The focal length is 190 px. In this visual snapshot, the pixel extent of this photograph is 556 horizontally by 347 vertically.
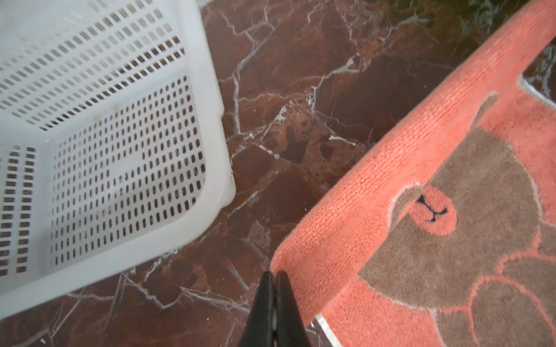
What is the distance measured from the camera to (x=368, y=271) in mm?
164

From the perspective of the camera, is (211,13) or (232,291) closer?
(232,291)

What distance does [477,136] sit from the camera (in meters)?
0.166

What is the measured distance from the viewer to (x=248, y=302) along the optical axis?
0.616 ft

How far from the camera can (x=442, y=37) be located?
202 millimetres

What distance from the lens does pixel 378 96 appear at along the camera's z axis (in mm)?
204

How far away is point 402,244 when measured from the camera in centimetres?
16.1

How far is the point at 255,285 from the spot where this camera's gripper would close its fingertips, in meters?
0.111

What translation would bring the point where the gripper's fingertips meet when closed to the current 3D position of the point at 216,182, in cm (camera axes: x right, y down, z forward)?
(-3.2, -4.6, 1.2)

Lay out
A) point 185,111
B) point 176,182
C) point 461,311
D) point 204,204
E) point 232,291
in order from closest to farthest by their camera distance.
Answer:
point 204,204 → point 461,311 → point 232,291 → point 176,182 → point 185,111

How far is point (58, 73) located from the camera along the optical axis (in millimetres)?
239

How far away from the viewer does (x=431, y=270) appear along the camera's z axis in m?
0.154

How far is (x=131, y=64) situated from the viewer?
0.820 ft

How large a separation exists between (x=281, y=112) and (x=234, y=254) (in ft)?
0.503

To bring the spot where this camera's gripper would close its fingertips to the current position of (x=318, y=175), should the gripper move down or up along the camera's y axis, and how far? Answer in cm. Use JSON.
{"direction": "up", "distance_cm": 4.8}

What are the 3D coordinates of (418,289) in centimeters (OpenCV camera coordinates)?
(11.1, 8.6, 15.4)

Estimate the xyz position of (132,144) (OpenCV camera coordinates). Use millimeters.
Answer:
(-191, -35, 257)

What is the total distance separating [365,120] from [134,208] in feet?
0.913

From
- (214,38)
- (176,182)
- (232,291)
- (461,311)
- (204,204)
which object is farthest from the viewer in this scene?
(214,38)

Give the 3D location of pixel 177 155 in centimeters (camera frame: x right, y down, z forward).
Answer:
(-12.2, -1.9, 23.9)

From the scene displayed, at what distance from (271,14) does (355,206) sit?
273 mm

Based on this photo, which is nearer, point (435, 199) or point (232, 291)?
point (435, 199)

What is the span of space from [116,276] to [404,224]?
1.016ft

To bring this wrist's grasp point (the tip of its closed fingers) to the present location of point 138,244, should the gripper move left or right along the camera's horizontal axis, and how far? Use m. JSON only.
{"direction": "left", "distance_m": 0.077}

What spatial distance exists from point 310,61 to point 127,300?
329 mm

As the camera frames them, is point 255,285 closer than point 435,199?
No

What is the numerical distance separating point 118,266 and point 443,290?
0.225m
